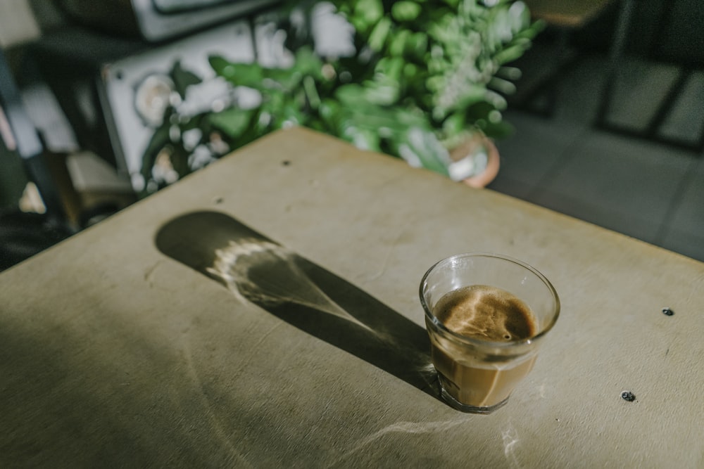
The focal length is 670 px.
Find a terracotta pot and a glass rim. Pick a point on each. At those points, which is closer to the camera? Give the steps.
Terracotta pot: pixel (472, 152), depth ≈ 118.3 cm
Glass rim: pixel (489, 342), depth ≈ 37.9 cm
Depths: 37.9 < 118.3
Closer to the camera: glass rim
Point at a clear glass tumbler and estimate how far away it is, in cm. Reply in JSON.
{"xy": [473, 354], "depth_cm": 38.7}
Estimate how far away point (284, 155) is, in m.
0.67
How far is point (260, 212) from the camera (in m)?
0.58
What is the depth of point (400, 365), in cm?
43.8
